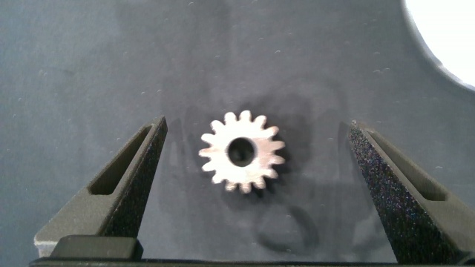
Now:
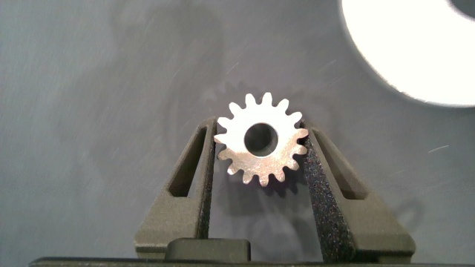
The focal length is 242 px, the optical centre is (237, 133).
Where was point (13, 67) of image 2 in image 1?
[50, 52]
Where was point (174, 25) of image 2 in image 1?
[213, 13]
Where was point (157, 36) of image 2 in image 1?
[196, 24]
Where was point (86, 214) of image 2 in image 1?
hidden
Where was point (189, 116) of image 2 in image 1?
[225, 108]
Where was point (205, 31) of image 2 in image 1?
[245, 20]
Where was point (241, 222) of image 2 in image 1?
[273, 215]
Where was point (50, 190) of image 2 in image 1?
[84, 176]
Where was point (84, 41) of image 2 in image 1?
[121, 27]
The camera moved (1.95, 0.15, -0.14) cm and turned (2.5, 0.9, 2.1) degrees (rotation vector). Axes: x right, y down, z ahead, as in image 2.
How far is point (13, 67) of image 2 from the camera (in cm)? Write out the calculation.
In image 1: (50, 52)
Lens distortion: small
With the camera's turn undone = (50, 52) rotated by (-2.5, -0.9, -2.1) degrees = (44, 70)
Disparity in x = 44 − 13 = 31 px
Pixels from centre = 44 − 237 = -193 px
Depth = (focal length × move right − pixels from centre × move ahead) ÷ disparity = (242 × 1.95 − (-193) × (-0.14)) ÷ 31 = (471.9 − 27.02) ÷ 31 = 444.88 ÷ 31 = 14.4 cm
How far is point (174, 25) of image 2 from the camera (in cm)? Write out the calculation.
In image 1: (213, 13)
Lens distortion: small
With the camera's turn undone = (213, 13) rotated by (-2.5, -0.9, -2.1) degrees = (206, 27)
Disparity in x = 206 − 174 = 32 px
Pixels from centre = 206 − 237 = -31 px
Depth = (focal length × move right − pixels from centre × move ahead) ÷ disparity = (242 × 1.95 − (-31) × (-0.14)) ÷ 32 = (471.9 − 4.34) ÷ 32 = 467.56 ÷ 32 = 14.6 cm
